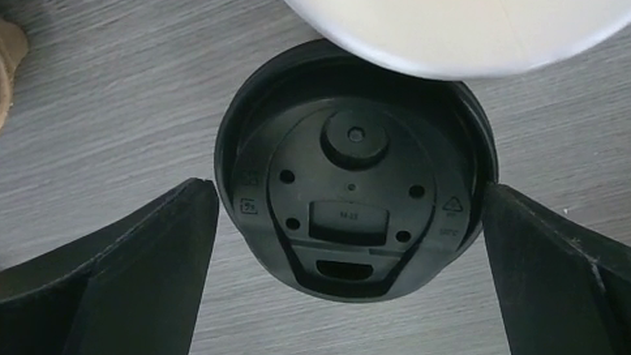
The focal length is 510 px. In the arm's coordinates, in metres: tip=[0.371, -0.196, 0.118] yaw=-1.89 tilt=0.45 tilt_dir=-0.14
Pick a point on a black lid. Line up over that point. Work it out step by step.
Black lid: pixel (356, 166)
Going straight down, the gripper lands at: (348, 192)
Offset right in the picture: about 0.003 m
Offset up in the picture: about 0.010 m
Picture right, in the arm's axes = (cos(yaw), sin(yaw)) = (cos(-1.89), sin(-1.89)) = (-0.314, -0.949)
Picture up, in the arm's axes = (-sin(yaw), cos(yaw)) = (0.949, -0.314)
Move = offset right * picture right + offset up * picture up = 0.003 * (-0.314, -0.949) + 0.010 * (0.949, -0.314) = (0.009, -0.006) m
Goal = tip + move = (0.371, -0.196) + (0.009, -0.006) = (0.380, -0.202) m
Length of the move = sqrt(0.009^2 + (-0.006)^2) = 0.011 m
Lined up before the move (within 0.02 m)? 0.011 < 0.02, so yes
